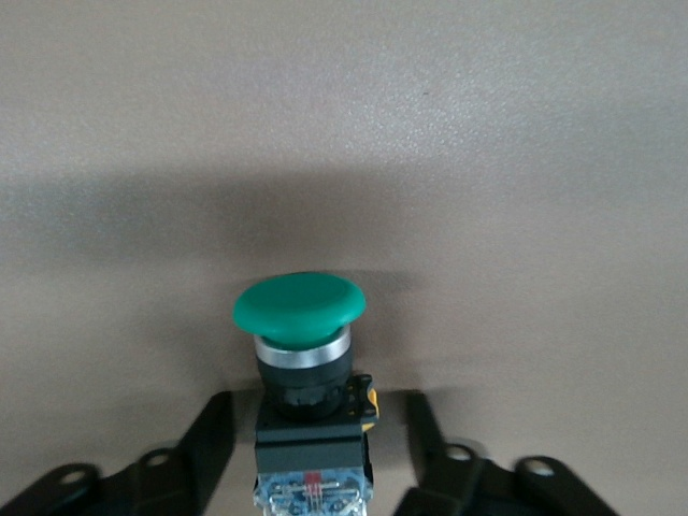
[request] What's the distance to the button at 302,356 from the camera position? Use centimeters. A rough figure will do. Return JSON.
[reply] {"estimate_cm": 12}
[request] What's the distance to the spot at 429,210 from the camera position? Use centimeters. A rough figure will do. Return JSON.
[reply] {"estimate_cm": 14}
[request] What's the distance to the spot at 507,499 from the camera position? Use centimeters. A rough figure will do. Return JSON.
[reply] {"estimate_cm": 10}
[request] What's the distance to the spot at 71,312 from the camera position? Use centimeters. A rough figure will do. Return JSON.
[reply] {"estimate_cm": 14}
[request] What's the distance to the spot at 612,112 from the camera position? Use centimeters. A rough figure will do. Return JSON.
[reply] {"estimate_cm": 13}
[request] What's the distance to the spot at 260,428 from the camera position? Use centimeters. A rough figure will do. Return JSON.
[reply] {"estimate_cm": 13}
